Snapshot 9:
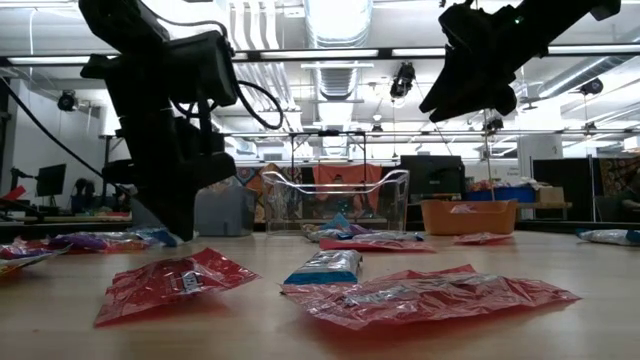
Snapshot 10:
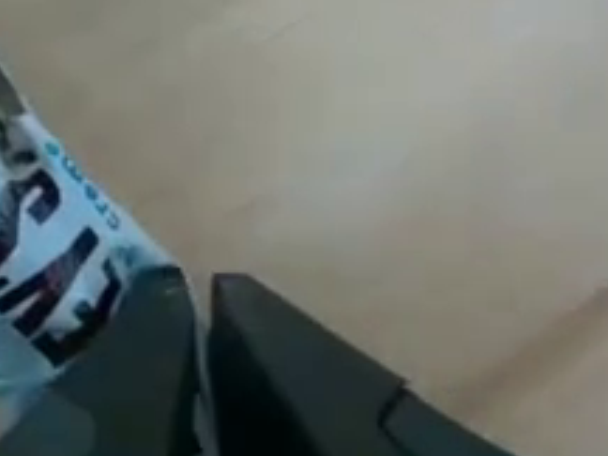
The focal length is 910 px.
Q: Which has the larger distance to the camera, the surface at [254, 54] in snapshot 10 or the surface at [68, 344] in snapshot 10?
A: surface at [254, 54] in snapshot 10
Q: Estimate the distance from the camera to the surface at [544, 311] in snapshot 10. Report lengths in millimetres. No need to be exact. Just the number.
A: 121
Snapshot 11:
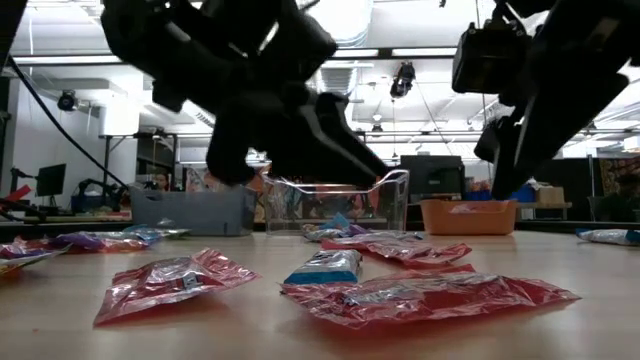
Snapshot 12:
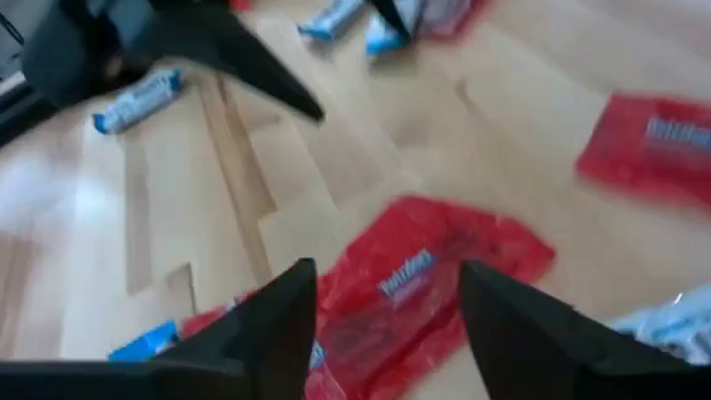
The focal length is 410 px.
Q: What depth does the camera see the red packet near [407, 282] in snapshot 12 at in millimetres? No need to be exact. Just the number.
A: 169
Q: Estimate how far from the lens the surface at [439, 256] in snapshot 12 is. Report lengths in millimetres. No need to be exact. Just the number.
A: 172
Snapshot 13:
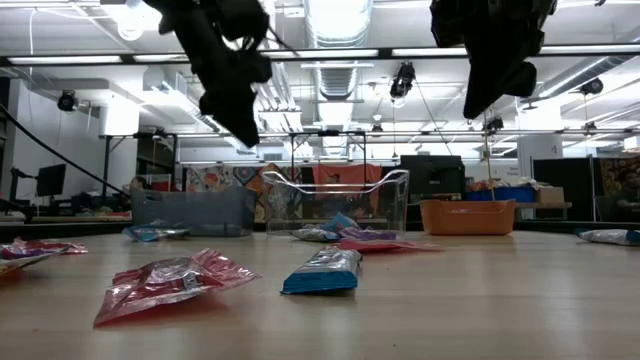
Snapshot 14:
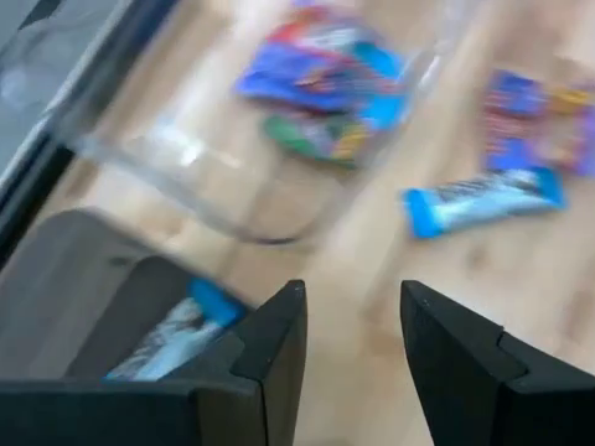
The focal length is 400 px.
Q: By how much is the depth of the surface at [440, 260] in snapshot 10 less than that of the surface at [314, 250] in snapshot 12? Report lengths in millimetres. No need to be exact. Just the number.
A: 84
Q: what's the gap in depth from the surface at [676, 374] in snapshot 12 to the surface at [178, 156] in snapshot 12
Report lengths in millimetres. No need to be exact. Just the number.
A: 248
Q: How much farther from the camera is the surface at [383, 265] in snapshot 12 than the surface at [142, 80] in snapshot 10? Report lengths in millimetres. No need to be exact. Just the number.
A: 66
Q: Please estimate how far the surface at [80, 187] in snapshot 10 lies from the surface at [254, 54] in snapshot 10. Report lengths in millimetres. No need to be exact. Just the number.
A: 31
